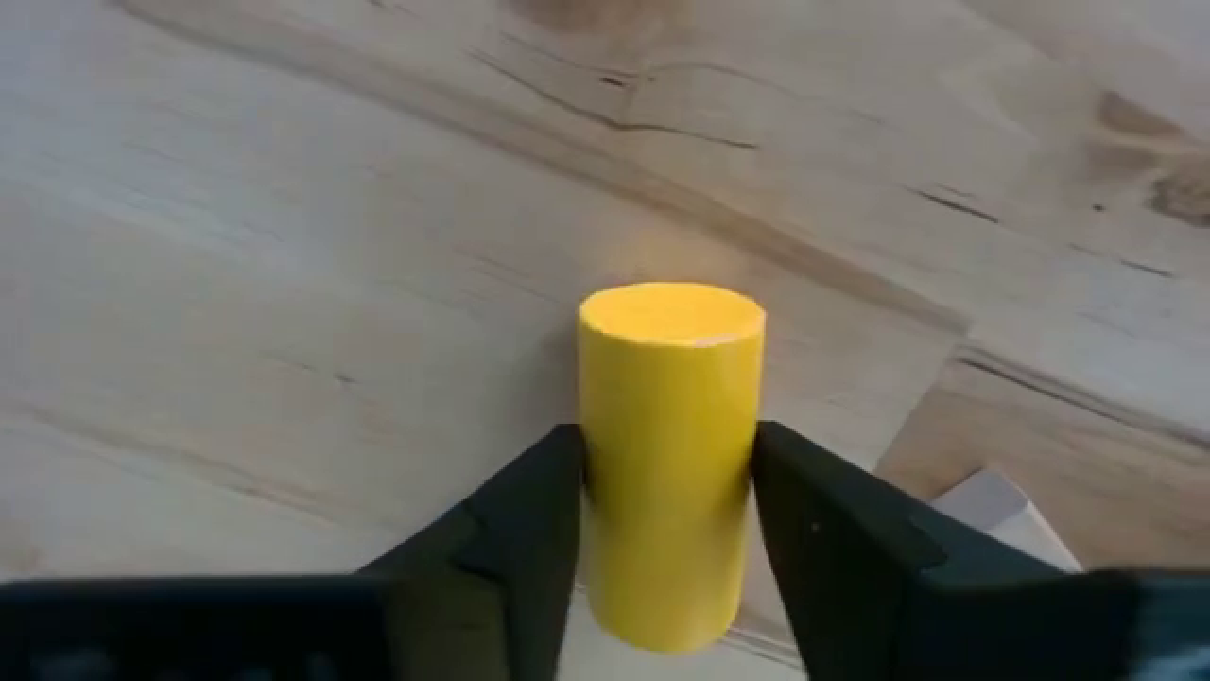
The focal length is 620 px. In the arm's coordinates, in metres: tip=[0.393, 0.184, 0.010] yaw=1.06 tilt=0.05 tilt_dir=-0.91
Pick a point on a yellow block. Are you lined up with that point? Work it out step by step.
Yellow block: pixel (670, 333)
Going straight down, the gripper lands at: (677, 446)
Offset right in the picture ≈ -0.003 m
Offset up in the picture ≈ 0.025 m
Picture right, in the arm's axes = (cos(yaw), sin(yaw)) = (cos(1.06), sin(1.06)) = (0.489, 0.872)
Picture up, in the arm's axes = (-sin(yaw), cos(yaw)) = (-0.872, 0.489)
Move = offset right × picture right + offset up × picture up = -0.003 × (0.489, 0.872) + 0.025 × (-0.872, 0.489) = (-0.023, 0.010) m
New position = tip + move = (0.393, 0.184) + (-0.023, 0.010) = (0.370, 0.194) m
Length of the move = √((-0.023)² + 0.010²) = 0.025 m
Lined up (within 0.02 m)? 0.025 ≥ 0.02, so no
